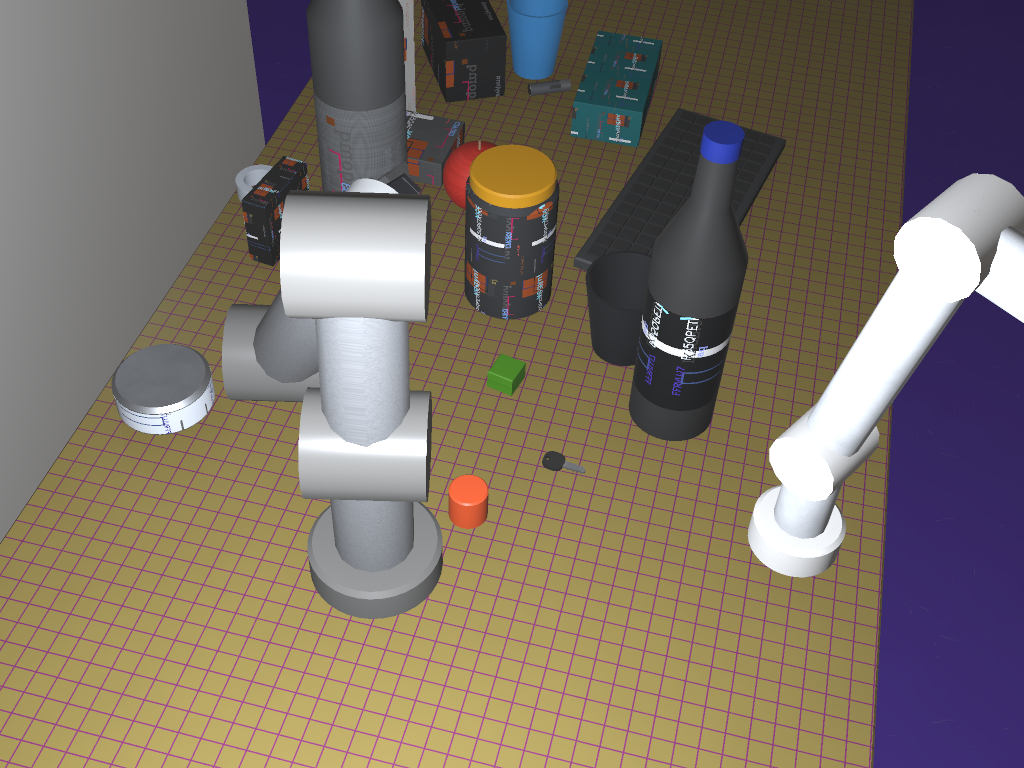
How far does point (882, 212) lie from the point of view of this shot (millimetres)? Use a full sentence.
Measured from the camera, point (882, 212) is 1329 millimeters away.
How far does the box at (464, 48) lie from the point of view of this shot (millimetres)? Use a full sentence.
Measured from the camera, the box at (464, 48) is 1394 millimeters away.
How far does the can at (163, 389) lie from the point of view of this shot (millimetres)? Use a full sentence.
Measured from the camera, the can at (163, 389) is 1066 millimeters away.
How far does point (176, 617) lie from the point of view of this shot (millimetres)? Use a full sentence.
Measured from the camera, point (176, 617) is 951 millimeters away.
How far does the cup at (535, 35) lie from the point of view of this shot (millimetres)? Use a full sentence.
Measured from the camera, the cup at (535, 35) is 1429 millimeters away.
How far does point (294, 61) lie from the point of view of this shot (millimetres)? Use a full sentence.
Measured from the camera, point (294, 61) is 2599 millimeters away.
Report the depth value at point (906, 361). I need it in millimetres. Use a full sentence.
The distance between the camera and point (906, 361) comes out to 813 millimeters.
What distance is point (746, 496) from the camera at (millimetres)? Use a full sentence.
Measured from the camera, point (746, 496) is 1054 millimeters away.
